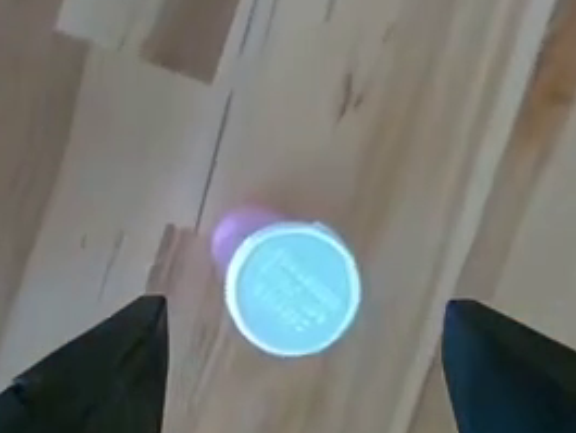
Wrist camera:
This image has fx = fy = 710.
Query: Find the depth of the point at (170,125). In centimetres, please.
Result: The camera is separated from the point at (170,125) by 19.6 cm.
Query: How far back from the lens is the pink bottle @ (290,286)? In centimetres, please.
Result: The camera sees the pink bottle @ (290,286) at a depth of 13.9 cm.
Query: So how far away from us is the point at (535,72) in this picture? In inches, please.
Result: In this image, the depth of the point at (535,72) is roughly 8.5 in.
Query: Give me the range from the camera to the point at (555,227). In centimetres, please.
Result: Relative to the camera, the point at (555,227) sits at a depth of 22.3 cm.
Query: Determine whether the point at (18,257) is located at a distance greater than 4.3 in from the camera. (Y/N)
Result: Y
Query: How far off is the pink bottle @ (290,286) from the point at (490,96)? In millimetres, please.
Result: The real-world distance between the point at (490,96) and the pink bottle @ (290,286) is approximately 108 mm.
